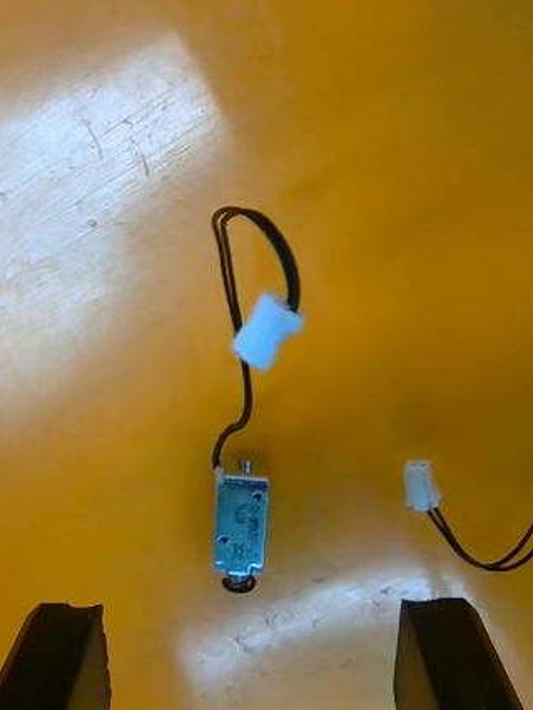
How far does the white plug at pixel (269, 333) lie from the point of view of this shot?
76 mm

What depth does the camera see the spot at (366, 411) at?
132 mm

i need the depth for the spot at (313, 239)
122 mm

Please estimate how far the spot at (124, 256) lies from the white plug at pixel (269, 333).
60 mm

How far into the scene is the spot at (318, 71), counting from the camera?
113 mm

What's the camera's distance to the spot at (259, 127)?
116 mm

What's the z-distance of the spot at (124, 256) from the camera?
126 mm

